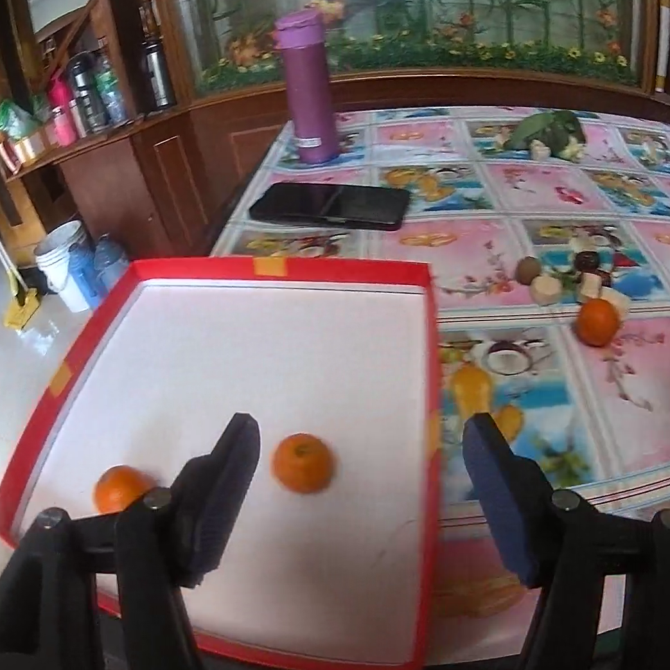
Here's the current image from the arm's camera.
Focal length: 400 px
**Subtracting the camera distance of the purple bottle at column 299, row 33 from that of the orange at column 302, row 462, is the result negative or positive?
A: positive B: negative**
B

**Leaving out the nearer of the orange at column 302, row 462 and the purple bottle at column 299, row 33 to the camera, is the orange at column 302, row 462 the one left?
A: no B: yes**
A

